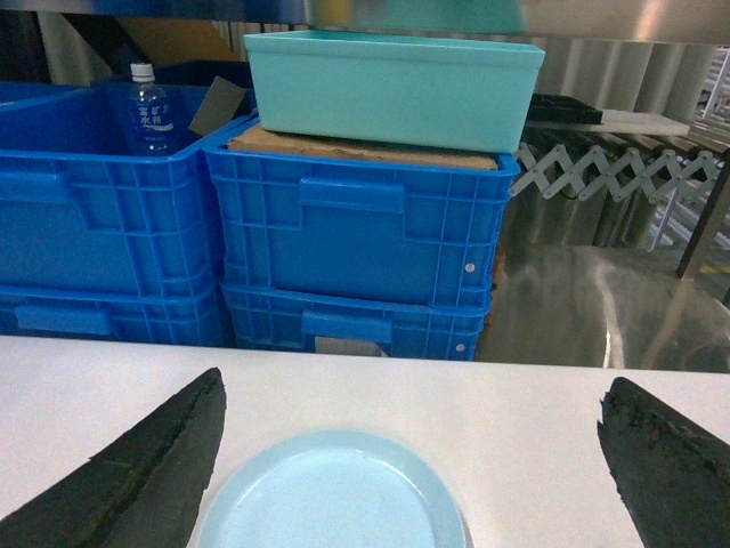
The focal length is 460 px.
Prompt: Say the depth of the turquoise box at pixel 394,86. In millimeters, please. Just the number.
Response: 479

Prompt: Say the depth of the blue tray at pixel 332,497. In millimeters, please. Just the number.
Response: 359

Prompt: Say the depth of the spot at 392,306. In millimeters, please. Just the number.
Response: 516

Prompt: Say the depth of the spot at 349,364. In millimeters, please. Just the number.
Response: 502

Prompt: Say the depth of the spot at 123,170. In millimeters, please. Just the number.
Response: 427

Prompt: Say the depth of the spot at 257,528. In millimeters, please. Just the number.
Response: 333

